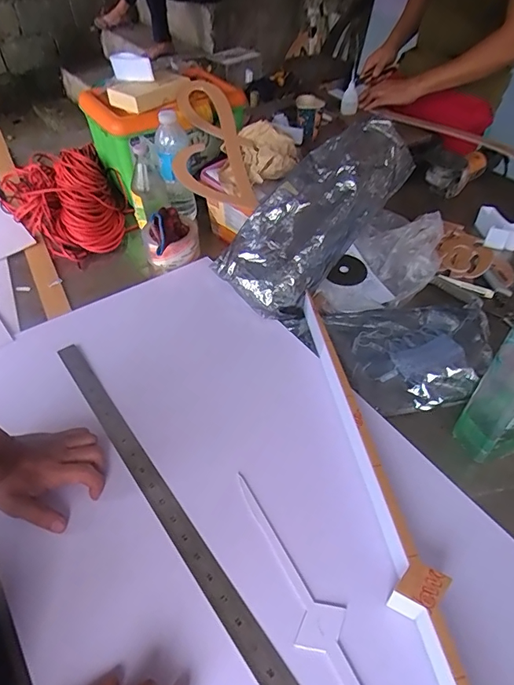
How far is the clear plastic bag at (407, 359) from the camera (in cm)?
66.2
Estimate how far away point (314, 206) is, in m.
0.705
